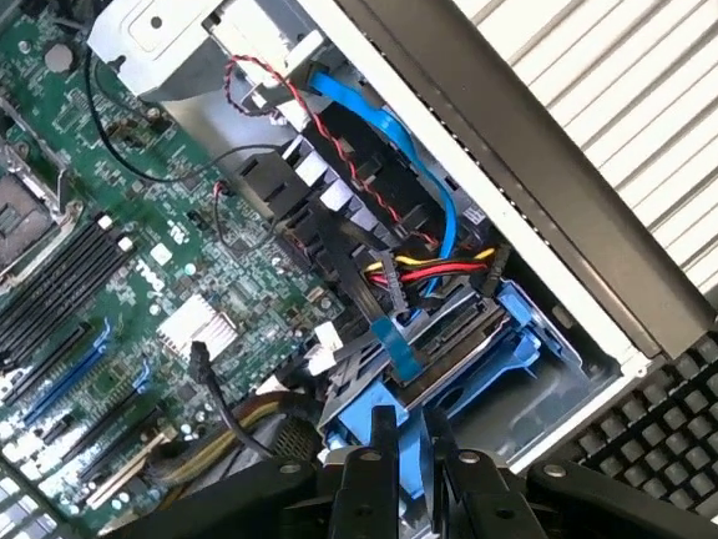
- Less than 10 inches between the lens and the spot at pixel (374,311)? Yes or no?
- yes
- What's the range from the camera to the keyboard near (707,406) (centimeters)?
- I'd estimate 34.5 centimeters.
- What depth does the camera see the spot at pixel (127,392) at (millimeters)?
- About 373 millimeters.
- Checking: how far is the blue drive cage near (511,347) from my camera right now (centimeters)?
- I'd say 25.6 centimeters.
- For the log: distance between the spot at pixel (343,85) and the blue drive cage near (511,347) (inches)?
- Looks like 6.1 inches.
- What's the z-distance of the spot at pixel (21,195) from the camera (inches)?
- Its depth is about 14.5 inches.
